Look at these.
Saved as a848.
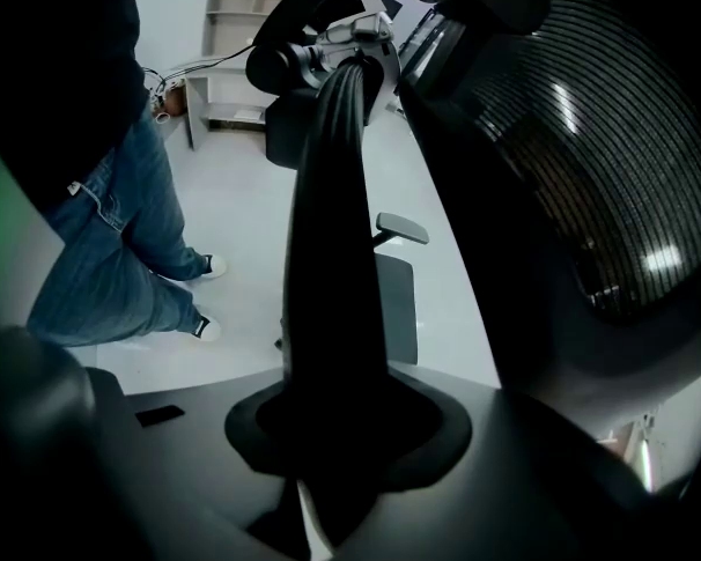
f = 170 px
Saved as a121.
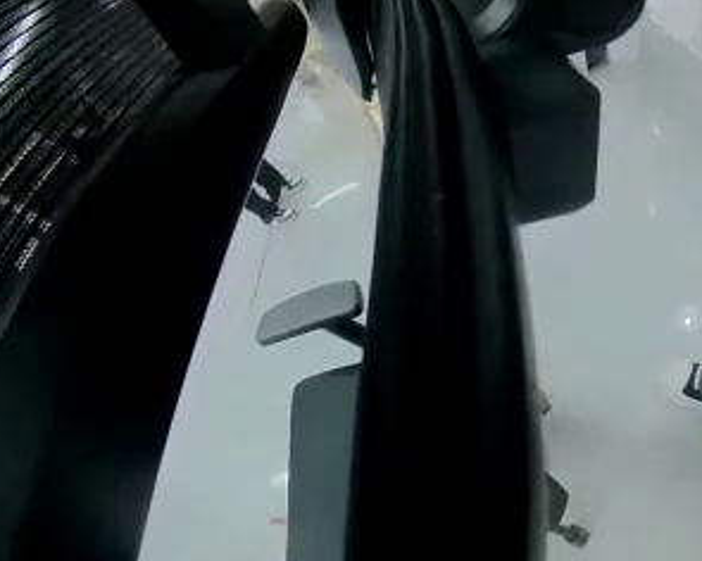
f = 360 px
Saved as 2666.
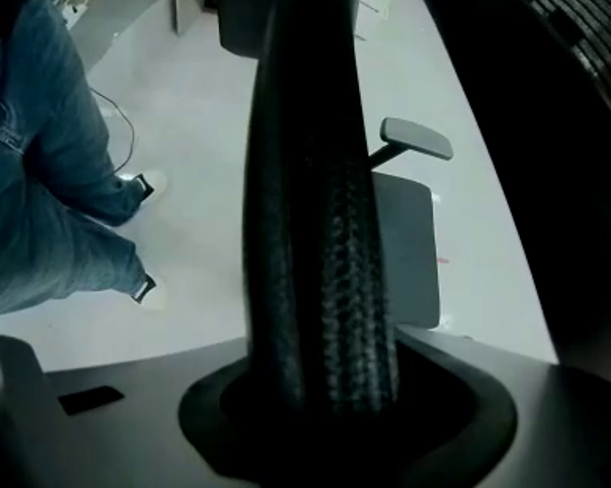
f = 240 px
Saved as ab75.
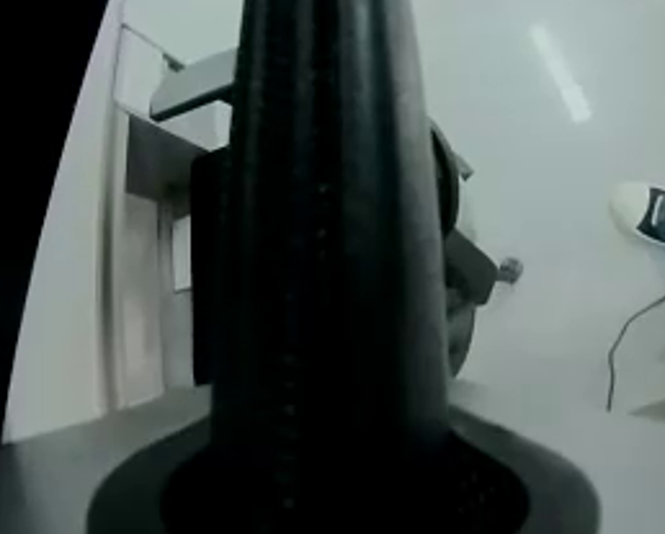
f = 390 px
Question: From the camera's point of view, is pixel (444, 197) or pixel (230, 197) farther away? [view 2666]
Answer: Pixel (444, 197).

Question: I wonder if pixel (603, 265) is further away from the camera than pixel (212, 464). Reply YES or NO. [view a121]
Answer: NO

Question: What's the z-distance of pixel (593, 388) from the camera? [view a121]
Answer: 841 millimeters or so.

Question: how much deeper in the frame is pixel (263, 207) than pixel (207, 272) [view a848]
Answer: My estimate is 274 millimeters.

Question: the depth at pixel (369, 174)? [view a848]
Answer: Roughly 1737 millimeters from the viewpoint.

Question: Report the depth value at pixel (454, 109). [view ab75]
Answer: I'd say 1068 millimeters.

